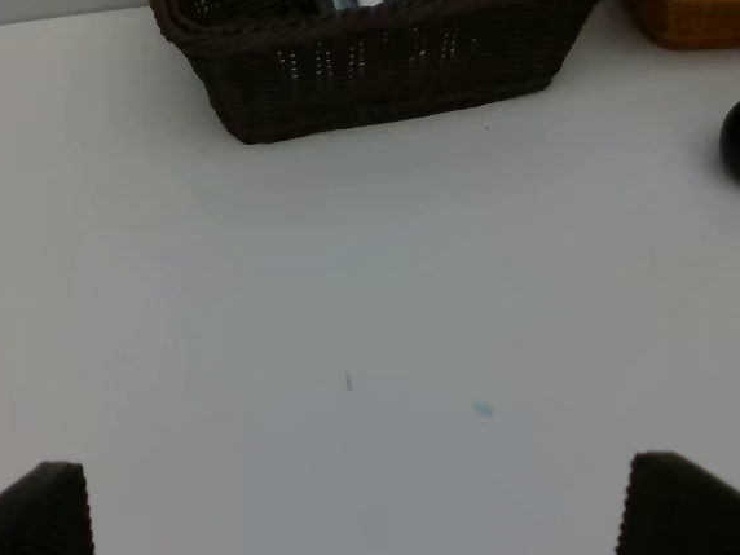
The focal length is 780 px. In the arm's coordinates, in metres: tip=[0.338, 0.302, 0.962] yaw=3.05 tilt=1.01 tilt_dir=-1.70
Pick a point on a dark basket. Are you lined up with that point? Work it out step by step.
Dark basket: at (378, 54)
Going straight down, the gripper lands: below the picture
Error right in the picture: about 0.039 m
Error up in the picture: about 0.354 m
Picture right, in the arm's axes = (cos(yaw), sin(yaw)) = (cos(3.05), sin(3.05)) = (-0.996, 0.091)
Picture up, in the arm's axes = (-sin(yaw), cos(yaw)) = (-0.091, -0.996)
Move = error right * picture right + error up * picture up = 0.039 * (-0.996, 0.091) + 0.354 * (-0.091, -0.996) = (-0.071, -0.349) m
Goal = tip + move = (0.338, 0.302) + (-0.071, -0.349) = (0.267, -0.047) m
Distance to move = sqrt((-0.071)^2 + (-0.349)^2) = 0.356 m
Lined up (within 0.02 m)? 0.356 >= 0.02, so no
